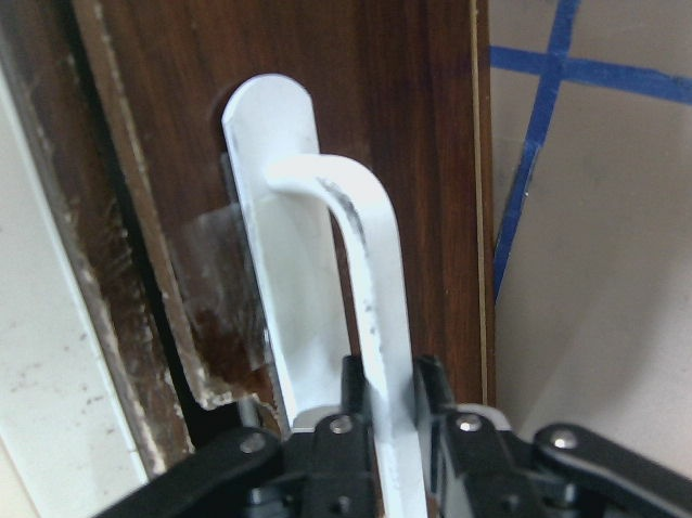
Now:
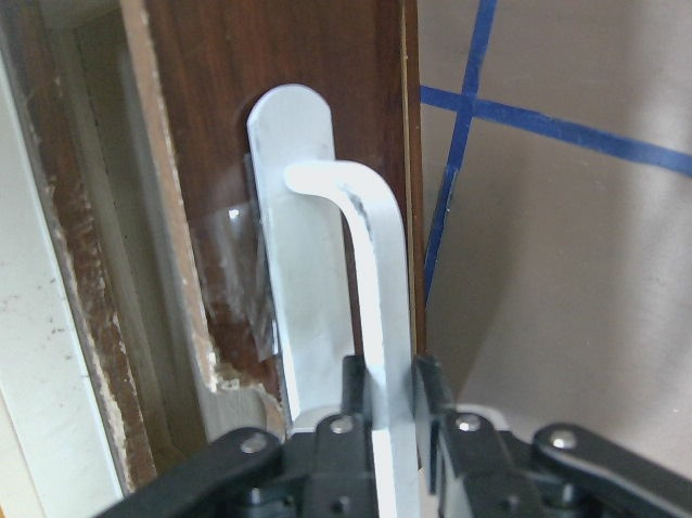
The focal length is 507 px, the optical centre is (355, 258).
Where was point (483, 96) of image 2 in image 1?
[577, 54]
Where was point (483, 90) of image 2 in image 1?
[577, 46]
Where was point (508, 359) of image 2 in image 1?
[601, 362]
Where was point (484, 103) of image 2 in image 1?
[578, 62]
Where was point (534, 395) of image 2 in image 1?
[633, 401]
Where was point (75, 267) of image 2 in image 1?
[113, 317]
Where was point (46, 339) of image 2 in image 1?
[80, 414]
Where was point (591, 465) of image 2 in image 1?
on the gripper
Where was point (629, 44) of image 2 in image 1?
out of view
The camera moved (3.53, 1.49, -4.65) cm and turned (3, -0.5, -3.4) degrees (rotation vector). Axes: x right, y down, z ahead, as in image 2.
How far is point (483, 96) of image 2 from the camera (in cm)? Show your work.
Same point in image 1: (577, 54)
Lens distortion: small
With the camera's turn undone = (577, 54) rotated by (-3, 0.5, 3.4) degrees = (589, 97)
Shift in x = 589 - 483 = 106 px
Pixels from centre = 589 - 355 = 234 px
Depth = (focal length * move right - pixels from centre * move ahead) / shift = (507 * 3.53 - 234 * (-4.65)) / 106 = (1789.71 - (-1088.1)) / 106 = 2877.81 / 106 = 27.1 cm
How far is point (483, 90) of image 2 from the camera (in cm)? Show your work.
Same point in image 1: (577, 46)
Lens distortion: small
With the camera's turn undone = (577, 46) rotated by (-3, 0.5, 3.4) degrees = (589, 89)
Shift in x = 589 - 483 = 106 px
Pixels from centre = 589 - 355 = 234 px
Depth = (focal length * move right - pixels from centre * move ahead) / shift = (507 * 3.53 - 234 * (-4.65)) / 106 = (1789.71 - (-1088.1)) / 106 = 2877.81 / 106 = 27.1 cm
